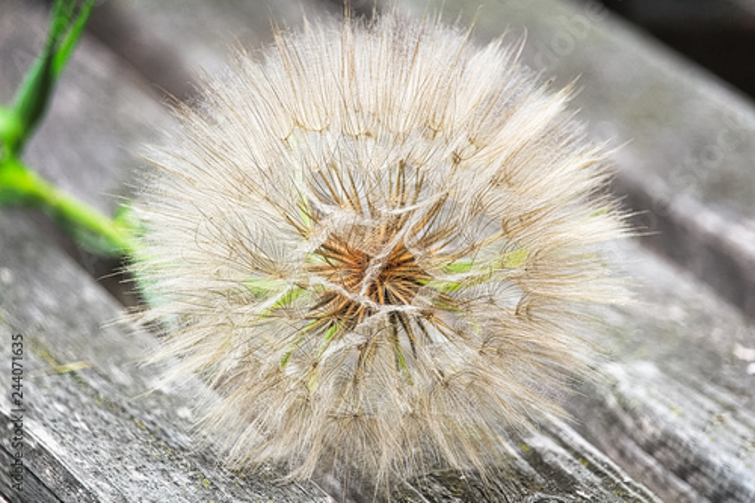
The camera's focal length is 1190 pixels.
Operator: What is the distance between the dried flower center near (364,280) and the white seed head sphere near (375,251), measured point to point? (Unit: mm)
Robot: 6 mm
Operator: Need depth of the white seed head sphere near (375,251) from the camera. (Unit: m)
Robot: 0.199 m
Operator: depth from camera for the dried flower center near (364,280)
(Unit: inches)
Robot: 7.7 in
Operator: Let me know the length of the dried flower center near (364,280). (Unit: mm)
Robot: 19 mm
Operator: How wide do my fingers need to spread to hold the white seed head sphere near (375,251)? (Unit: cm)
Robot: 8.1 cm
